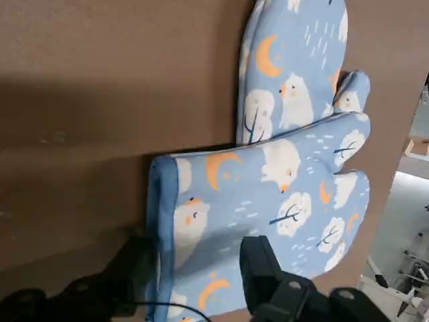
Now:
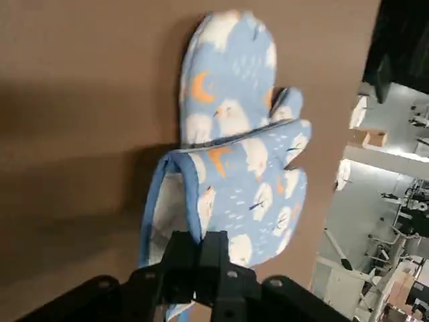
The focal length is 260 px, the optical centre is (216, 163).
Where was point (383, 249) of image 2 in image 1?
[420, 268]
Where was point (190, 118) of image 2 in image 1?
[251, 95]
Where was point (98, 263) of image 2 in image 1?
hidden
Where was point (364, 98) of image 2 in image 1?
hidden
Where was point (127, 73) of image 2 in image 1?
[181, 34]
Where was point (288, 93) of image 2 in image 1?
[355, 78]
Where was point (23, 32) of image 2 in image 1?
out of view
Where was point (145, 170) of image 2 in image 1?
hidden
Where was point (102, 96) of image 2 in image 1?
[152, 60]
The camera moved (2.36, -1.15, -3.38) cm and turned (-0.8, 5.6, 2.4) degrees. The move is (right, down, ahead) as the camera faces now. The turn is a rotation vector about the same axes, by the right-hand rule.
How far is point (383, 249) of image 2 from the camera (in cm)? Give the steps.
Same point in image 1: (420, 268)
Lens distortion: small
Corrected for the turn = (420, 268) rotated by (0.8, -5.6, -2.4) degrees = (385, 249)
Shift in x = 385 − 383 = 2 px, too small to triangulate
Depth by eye ≈ 424.0 cm
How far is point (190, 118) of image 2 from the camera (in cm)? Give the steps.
Same point in image 1: (251, 95)
Lens distortion: small
Corrected for the turn = (251, 95) rotated by (0.8, -5.6, -2.4) degrees = (223, 91)
Shift in x = 223 − 190 = 33 px
Pixels from centre = 223 − 216 = 7 px
Depth = (focal length × move right − pixels from centre × move ahead) ÷ shift = (260 × 2.36 − 7 × (-3.38)) ÷ 33 = (613.6 − (-23.66)) ÷ 33 = 637.26 ÷ 33 = 19.3 cm
